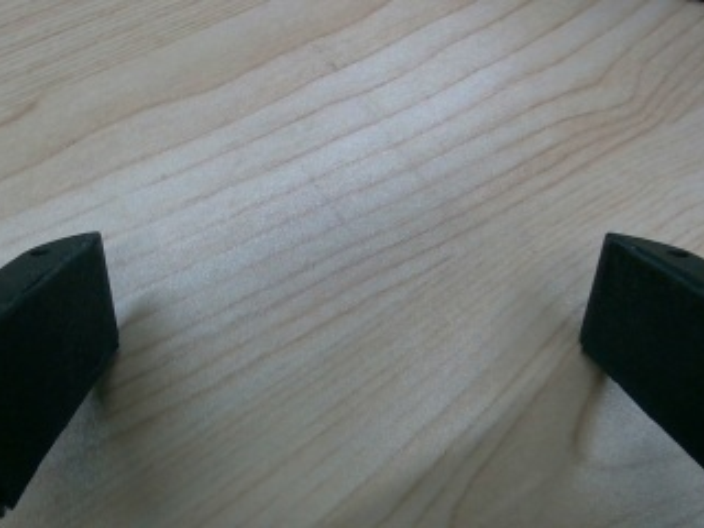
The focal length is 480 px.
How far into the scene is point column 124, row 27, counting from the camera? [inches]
4.8 inches
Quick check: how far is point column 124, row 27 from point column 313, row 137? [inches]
2.4 inches
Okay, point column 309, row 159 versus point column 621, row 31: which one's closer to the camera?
point column 309, row 159
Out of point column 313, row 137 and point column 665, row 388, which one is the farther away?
point column 313, row 137
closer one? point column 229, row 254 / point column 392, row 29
point column 229, row 254
